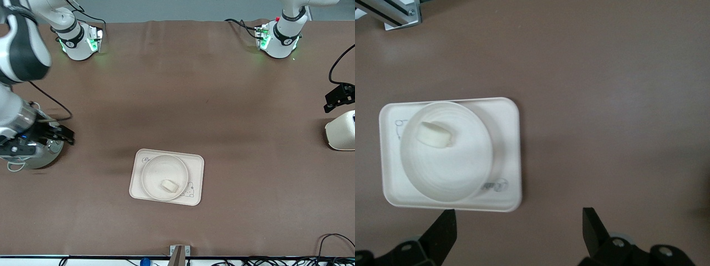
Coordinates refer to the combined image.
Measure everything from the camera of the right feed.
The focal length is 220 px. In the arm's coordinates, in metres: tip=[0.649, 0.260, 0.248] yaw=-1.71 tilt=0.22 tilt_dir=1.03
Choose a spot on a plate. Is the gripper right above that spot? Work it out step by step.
Plate: at (466, 166)
Where the gripper would land: (552, 161)
Error right in the picture ≈ -0.175 m
Error up in the picture ≈ -0.013 m
Picture right, in the arm's axes = (cos(yaw), sin(yaw)) = (cos(-1.71), sin(-1.71)) = (-0.139, -0.990)
Picture up, in the arm's axes = (-sin(yaw), cos(yaw)) = (0.990, -0.139)
Move = error right · picture right + error up · picture up = -0.175 · (-0.139, -0.990) + (-0.013) · (0.990, -0.139) = (0.011, 0.175) m
Goal = tip + move = (0.649, 0.260) + (0.011, 0.175) = (0.660, 0.435) m
Length of the move = √(0.011² + 0.175²) = 0.175 m
Lined up (within 0.02 m)? 0.175 ≥ 0.02, so no
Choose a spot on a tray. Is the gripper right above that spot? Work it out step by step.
Tray: at (505, 155)
Where the gripper would land: (552, 161)
Error right in the picture ≈ -0.092 m
Error up in the picture ≈ 0.011 m
Picture right, in the arm's axes = (cos(yaw), sin(yaw)) = (cos(-1.71), sin(-1.71)) = (-0.139, -0.990)
Picture up, in the arm's axes = (-sin(yaw), cos(yaw)) = (0.990, -0.139)
Move = error right · picture right + error up · picture up = -0.092 · (-0.139, -0.990) + 0.011 · (0.990, -0.139) = (0.024, 0.090) m
Goal = tip + move = (0.649, 0.260) + (0.024, 0.090) = (0.673, 0.350) m
Length of the move = √(0.024² + 0.090²) = 0.093 m
Lined up (within 0.02 m)? 0.093 ≥ 0.02, so no
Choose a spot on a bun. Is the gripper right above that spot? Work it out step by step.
Bun: at (435, 135)
Where the gripper would land: (552, 161)
Error right in the picture ≈ -0.216 m
Error up in the picture ≈ 0.052 m
Picture right, in the arm's axes = (cos(yaw), sin(yaw)) = (cos(-1.71), sin(-1.71)) = (-0.139, -0.990)
Picture up, in the arm's axes = (-sin(yaw), cos(yaw)) = (0.990, -0.139)
Move = error right · picture right + error up · picture up = -0.216 · (-0.139, -0.990) + 0.052 · (0.990, -0.139) = (0.082, 0.207) m
Goal = tip + move = (0.649, 0.260) + (0.082, 0.207) = (0.731, 0.467) m
Length of the move = √(0.082² + 0.207²) = 0.223 m
Lined up (within 0.02 m)? 0.223 ≥ 0.02, so no
